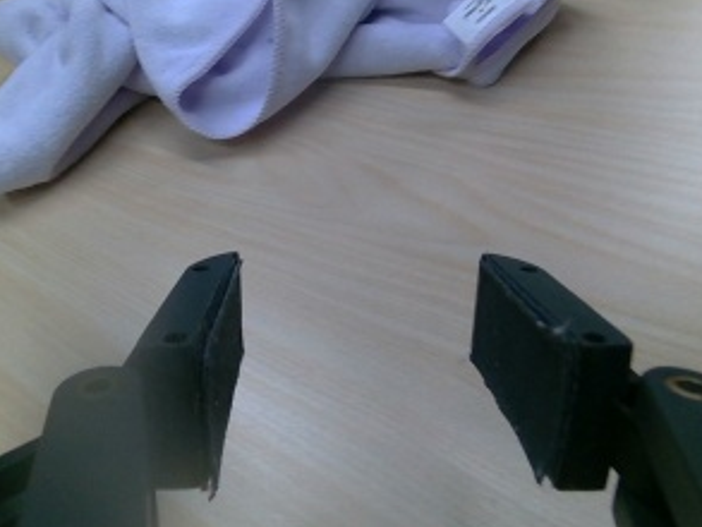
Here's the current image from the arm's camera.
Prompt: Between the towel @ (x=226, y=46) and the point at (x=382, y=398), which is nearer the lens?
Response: The point at (x=382, y=398)

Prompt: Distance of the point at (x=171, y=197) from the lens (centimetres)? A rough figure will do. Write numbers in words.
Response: Twenty-four centimetres

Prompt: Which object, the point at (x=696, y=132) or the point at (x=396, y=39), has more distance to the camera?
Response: The point at (x=396, y=39)

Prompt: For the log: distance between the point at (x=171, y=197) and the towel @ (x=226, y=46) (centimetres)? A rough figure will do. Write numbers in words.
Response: Seven centimetres

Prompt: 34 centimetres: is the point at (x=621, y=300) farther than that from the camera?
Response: No

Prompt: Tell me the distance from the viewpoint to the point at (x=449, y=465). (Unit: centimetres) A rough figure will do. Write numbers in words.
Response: Fifteen centimetres

